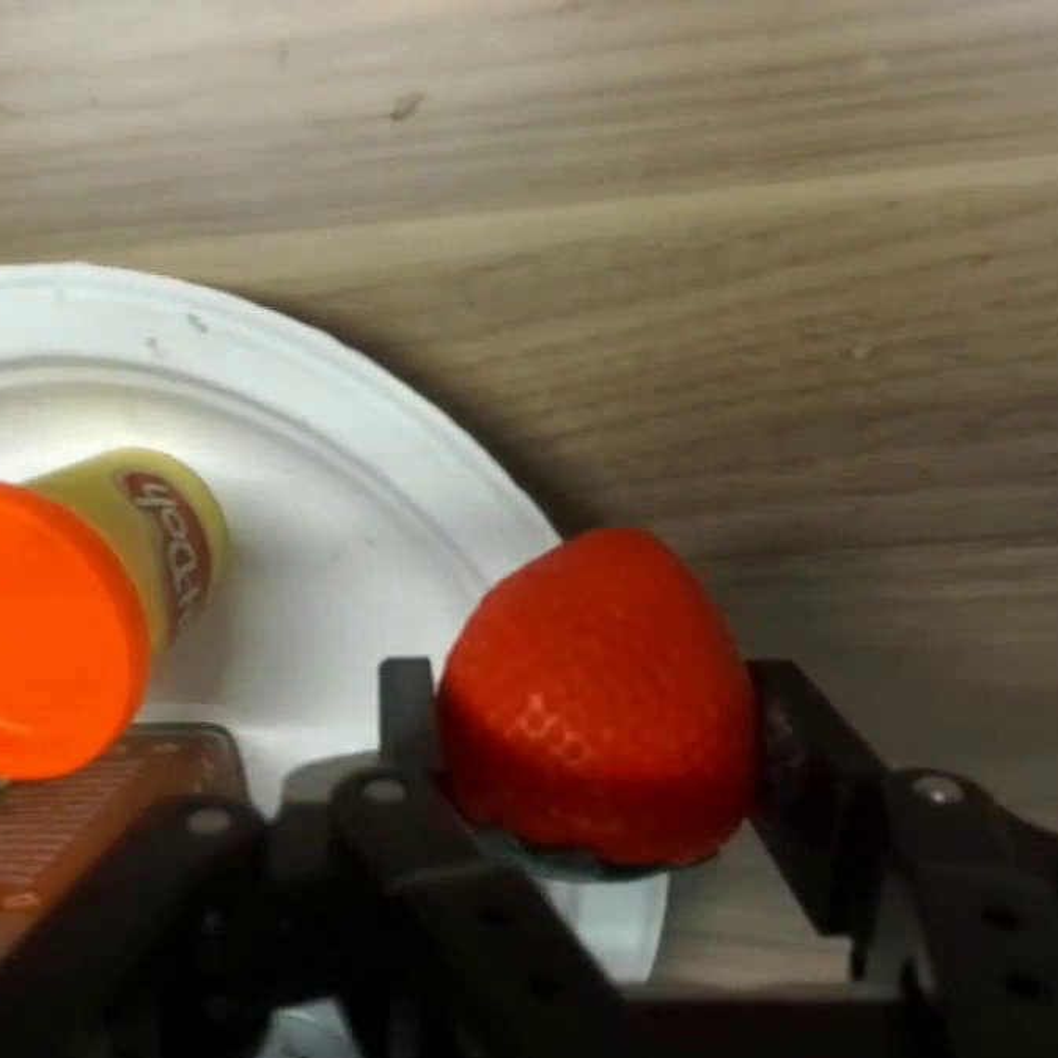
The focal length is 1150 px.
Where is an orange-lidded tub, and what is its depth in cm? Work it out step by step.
Location: (8, 624)
Edges: (18, 484), (83, 765)
Apparent size = √((83 − 18)² + (765 − 484)²) = 288 px
True size ≈ 4.8 cm
Depth = focal length × true size / apparent size = 1150 × 4.8 / 288 = 19.2 cm
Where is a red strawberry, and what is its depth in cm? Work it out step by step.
Location: (606, 678)
Edges: (598, 530), (598, 865)
Apparent size = 865 − 530 = 335 px
True size ≈ 4.6 cm
Depth = focal length × true size / apparent size = 1150 × 4.6 / 335 = 15.8 cm
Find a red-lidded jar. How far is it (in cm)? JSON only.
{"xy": [47, 835], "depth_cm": 20.6}
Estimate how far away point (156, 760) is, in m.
0.234
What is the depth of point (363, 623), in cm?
23.1
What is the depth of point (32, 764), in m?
0.195
